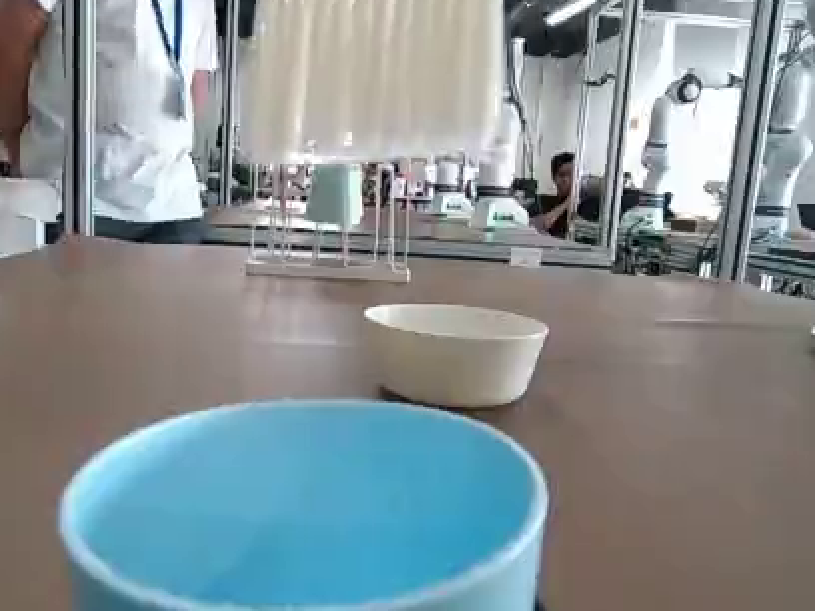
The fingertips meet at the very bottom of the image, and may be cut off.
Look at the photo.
Please find the distance between the light-blue cup located at 302,578 and the gripper's fingertips. Answer in cm.
0.9cm
